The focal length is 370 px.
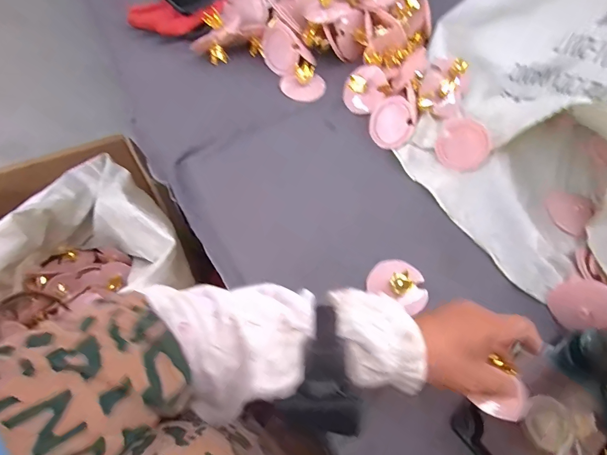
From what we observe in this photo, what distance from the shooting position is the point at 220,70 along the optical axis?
0.630 m

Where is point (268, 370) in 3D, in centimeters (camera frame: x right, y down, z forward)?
(-2.6, 10.8, 28.4)

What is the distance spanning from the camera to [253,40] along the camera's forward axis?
646 millimetres

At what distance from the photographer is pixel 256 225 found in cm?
54.4

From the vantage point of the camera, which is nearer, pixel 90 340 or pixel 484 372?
pixel 90 340

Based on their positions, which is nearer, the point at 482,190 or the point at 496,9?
the point at 482,190

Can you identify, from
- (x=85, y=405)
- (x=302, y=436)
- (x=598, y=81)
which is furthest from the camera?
(x=598, y=81)

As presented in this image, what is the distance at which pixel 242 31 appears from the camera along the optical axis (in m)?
0.628

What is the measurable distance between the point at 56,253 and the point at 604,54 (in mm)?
1114

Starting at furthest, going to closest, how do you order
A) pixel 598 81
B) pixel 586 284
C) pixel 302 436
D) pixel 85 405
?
1. pixel 598 81
2. pixel 302 436
3. pixel 586 284
4. pixel 85 405

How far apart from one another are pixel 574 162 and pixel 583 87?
0.122 metres

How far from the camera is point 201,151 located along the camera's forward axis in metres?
0.552

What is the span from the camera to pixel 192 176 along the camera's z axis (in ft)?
1.799

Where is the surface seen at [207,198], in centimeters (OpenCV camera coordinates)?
(-13.5, -4.0, 54.0)

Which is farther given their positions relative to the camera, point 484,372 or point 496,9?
point 496,9

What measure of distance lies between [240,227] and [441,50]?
1.608 ft

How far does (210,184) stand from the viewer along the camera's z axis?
544mm

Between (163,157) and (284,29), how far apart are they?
28.6 centimetres

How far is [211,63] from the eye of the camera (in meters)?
0.631

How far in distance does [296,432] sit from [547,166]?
1.822 ft

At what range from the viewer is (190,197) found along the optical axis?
548mm

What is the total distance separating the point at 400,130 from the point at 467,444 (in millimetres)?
415

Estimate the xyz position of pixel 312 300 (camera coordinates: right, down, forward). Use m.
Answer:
(0.008, 0.064, 0.329)
